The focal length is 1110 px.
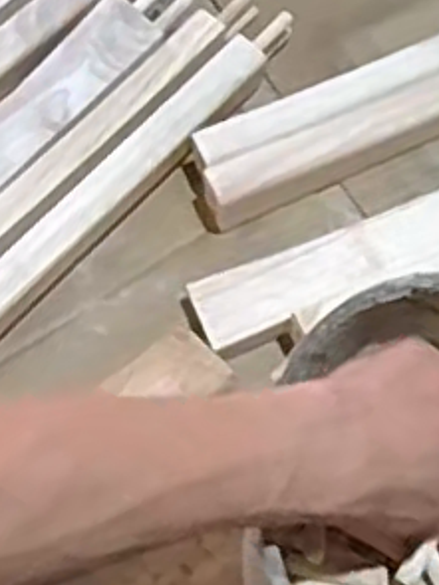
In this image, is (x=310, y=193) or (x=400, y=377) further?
(x=310, y=193)

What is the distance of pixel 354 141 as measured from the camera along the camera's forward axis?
73.2 centimetres

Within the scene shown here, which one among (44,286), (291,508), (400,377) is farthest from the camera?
(44,286)

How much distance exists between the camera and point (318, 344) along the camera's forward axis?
52.7 cm

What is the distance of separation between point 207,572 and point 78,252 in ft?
0.699

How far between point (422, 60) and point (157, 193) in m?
0.202

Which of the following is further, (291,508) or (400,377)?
(400,377)

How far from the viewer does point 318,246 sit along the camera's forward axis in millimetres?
717

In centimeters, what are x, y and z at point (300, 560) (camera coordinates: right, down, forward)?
(4.0, 13.1, 56.7)

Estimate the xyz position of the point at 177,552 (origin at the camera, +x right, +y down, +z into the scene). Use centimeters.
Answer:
(-2.5, 15.2, 67.5)

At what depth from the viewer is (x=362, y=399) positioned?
486mm

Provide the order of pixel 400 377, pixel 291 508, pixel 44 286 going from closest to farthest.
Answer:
pixel 291 508, pixel 400 377, pixel 44 286

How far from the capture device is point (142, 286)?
741 mm

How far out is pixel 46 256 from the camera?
705 mm

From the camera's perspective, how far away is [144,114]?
0.732m

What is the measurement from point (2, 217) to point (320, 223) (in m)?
0.212

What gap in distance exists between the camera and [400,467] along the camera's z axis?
47.2cm

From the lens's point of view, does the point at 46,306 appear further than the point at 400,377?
Yes

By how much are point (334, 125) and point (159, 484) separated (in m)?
0.379

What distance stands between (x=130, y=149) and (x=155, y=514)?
0.357 meters

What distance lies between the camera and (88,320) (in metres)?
0.735

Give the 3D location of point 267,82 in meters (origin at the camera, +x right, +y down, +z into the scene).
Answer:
(0.034, -0.152, 0.790)

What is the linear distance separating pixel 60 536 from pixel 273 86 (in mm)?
468
